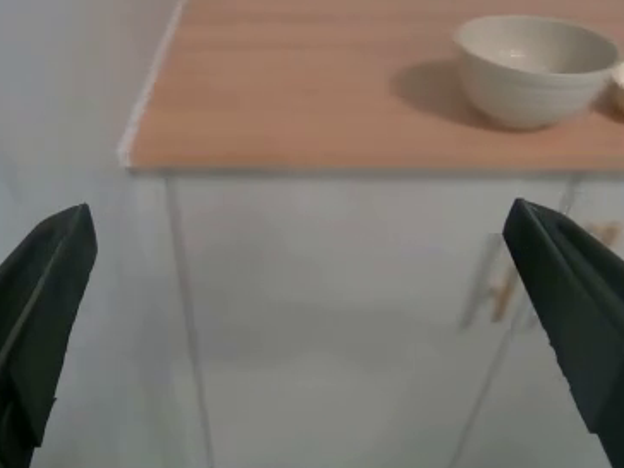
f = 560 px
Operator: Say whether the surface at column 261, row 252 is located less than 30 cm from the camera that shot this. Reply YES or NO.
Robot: NO
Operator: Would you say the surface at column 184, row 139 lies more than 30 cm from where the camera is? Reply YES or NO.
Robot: YES
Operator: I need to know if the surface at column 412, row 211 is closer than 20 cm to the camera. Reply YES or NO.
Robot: NO
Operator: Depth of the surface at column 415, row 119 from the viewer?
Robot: 54.3 cm
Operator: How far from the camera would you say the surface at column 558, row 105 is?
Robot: 51.2 cm
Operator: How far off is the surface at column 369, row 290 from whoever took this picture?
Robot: 57.2 cm
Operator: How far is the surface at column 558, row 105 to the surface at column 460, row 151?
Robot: 10.0 cm
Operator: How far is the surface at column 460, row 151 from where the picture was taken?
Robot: 49.5 cm
